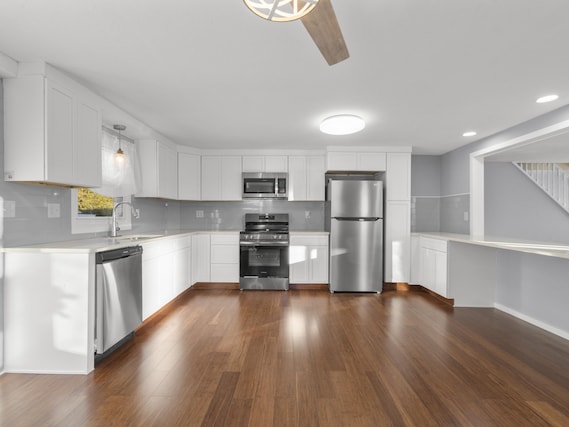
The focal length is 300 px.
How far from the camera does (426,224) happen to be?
17.0 ft

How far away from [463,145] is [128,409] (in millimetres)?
5019

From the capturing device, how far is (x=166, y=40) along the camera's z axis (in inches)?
74.4

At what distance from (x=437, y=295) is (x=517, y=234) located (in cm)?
144

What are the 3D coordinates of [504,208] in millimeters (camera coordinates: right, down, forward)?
(3142, -71, 4224)

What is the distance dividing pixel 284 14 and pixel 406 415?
7.10ft

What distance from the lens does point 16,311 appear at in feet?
7.23

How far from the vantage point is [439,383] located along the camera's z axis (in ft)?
6.74

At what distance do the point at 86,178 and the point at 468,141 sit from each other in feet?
15.4

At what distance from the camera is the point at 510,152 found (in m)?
3.86

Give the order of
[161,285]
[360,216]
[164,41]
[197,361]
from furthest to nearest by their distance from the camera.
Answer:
[360,216] > [161,285] > [197,361] > [164,41]

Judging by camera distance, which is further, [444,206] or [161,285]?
[444,206]

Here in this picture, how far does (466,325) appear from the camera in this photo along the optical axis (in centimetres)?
319

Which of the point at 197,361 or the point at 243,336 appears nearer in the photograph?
the point at 197,361

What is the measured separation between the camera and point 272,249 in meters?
4.62

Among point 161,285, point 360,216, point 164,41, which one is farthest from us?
point 360,216

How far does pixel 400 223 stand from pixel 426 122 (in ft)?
5.81

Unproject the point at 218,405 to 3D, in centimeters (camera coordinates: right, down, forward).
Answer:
(-40, 117, 182)

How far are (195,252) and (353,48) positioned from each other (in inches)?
146

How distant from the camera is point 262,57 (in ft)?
6.81

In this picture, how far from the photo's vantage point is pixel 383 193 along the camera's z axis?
4.76 m

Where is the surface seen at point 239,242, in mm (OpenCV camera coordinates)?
(-702, 454, 4681)

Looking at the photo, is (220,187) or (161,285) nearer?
(161,285)
